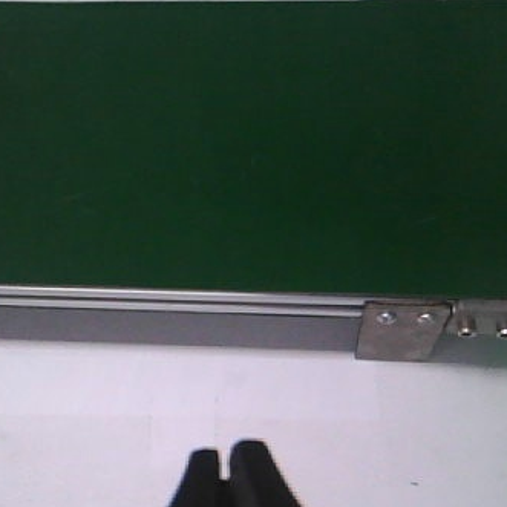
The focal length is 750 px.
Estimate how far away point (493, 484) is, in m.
0.334
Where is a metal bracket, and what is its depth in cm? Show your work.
Position in the image: (399, 331)
Edge pixels: (359, 331), (443, 331)
Apparent span = 443 - 359 = 84 px
True span ≈ 3.4 cm
Depth = focal length * true span / apparent span = 750 * 3.4 / 84 = 30.4 cm
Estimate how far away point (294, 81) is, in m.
0.335
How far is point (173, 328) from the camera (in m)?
0.376
